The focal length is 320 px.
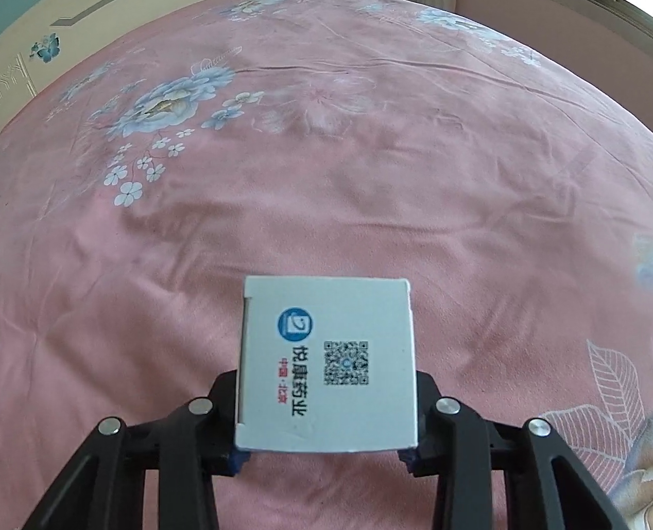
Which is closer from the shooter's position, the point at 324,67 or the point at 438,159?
the point at 438,159

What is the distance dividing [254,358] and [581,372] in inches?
7.54

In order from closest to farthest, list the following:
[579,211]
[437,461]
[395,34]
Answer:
[437,461], [579,211], [395,34]

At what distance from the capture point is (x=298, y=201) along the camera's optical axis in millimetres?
233

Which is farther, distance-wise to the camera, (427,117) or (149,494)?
(427,117)

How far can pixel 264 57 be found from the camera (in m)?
0.42

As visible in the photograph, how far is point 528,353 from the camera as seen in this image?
0.507ft

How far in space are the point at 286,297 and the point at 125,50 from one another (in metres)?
1.25

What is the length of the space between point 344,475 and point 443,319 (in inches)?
4.13

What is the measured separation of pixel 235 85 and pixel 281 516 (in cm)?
46.6

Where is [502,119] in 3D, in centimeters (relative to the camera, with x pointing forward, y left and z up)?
(27.5, -18.8, 15.8)

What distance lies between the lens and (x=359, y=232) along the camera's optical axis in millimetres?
214

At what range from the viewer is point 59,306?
214mm

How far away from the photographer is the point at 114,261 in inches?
9.02

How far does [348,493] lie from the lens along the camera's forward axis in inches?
5.17

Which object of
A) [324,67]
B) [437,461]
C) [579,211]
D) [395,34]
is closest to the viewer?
[437,461]

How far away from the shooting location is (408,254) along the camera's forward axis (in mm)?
202

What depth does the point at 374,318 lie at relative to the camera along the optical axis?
2.94 inches

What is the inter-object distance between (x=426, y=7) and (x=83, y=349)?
917 mm

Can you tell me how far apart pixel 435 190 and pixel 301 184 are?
0.10m

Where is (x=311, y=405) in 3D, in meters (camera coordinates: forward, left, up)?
(0.066, 0.003, -0.032)

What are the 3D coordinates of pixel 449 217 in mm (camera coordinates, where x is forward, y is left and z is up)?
(215, -89, 35)

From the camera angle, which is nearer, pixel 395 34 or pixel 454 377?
pixel 454 377
